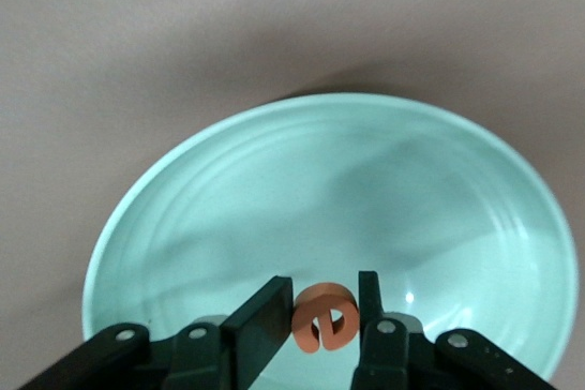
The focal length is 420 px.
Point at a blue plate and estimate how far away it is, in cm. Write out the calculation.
Location: (313, 189)
Opposite edges: (118, 205), (572, 246)
Apparent size = √((572 − 118)² + (246 − 205)²) = 456 px
Actual size ≈ 17.2 cm
Depth = focal length × actual size ÷ apparent size = 420 × 17.2 ÷ 456 = 15.8 cm
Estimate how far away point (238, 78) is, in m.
0.161
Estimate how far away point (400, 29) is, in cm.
16.2
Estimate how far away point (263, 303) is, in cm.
13.3
